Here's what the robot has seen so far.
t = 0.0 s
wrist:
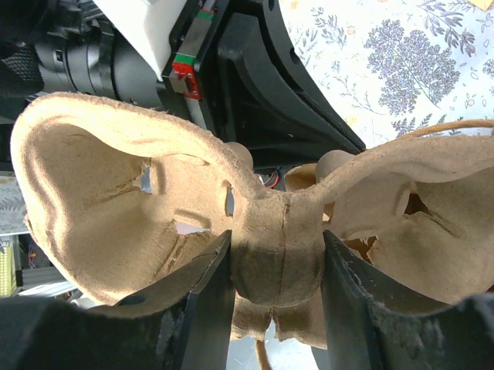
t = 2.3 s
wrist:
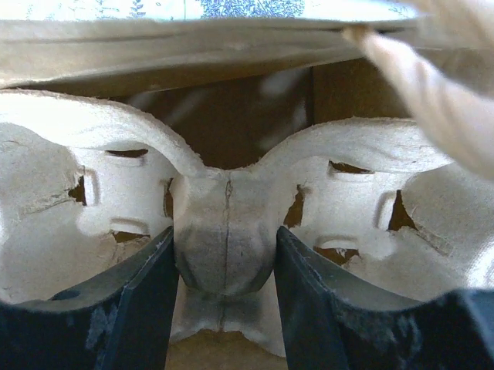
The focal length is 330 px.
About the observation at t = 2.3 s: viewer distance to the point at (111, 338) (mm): 60
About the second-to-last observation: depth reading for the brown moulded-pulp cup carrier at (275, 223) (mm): 114
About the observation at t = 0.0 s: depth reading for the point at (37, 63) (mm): 170
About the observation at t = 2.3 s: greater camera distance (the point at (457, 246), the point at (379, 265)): point at (379, 265)
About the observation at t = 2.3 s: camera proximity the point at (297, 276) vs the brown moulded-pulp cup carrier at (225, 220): point at (297, 276)
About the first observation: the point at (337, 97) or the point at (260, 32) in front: point at (260, 32)
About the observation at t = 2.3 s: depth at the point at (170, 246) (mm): 118
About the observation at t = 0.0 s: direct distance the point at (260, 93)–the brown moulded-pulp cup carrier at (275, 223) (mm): 62
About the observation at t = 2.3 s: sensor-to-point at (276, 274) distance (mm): 134
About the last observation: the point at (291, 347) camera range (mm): 103
